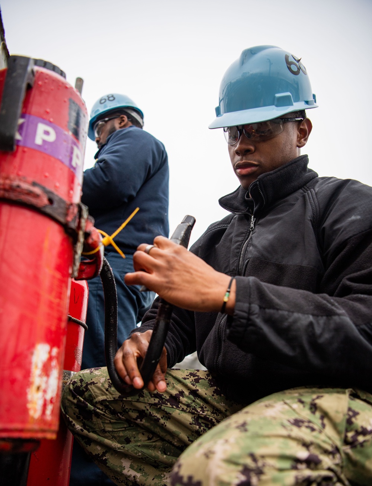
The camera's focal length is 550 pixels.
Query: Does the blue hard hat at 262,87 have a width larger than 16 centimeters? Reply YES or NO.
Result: YES.
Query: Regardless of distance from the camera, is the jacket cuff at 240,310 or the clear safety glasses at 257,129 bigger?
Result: The clear safety glasses.
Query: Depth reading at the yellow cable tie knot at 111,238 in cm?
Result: ~102.9 centimeters.
